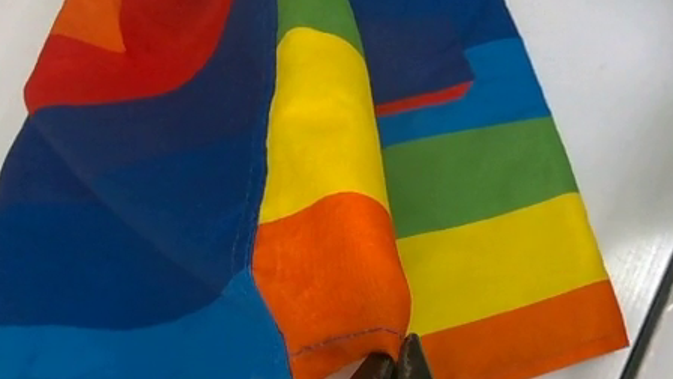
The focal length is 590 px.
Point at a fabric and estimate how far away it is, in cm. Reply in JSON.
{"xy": [287, 160], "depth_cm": 17.1}
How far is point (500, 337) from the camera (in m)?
0.390
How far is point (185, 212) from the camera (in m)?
0.355
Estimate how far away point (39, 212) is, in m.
0.348
